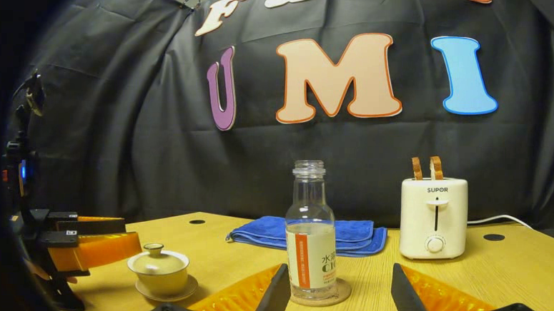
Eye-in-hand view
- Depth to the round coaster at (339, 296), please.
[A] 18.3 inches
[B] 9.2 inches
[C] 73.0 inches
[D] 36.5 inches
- B
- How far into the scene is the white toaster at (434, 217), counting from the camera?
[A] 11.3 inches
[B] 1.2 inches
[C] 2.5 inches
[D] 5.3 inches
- A
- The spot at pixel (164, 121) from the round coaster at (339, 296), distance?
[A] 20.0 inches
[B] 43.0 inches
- B
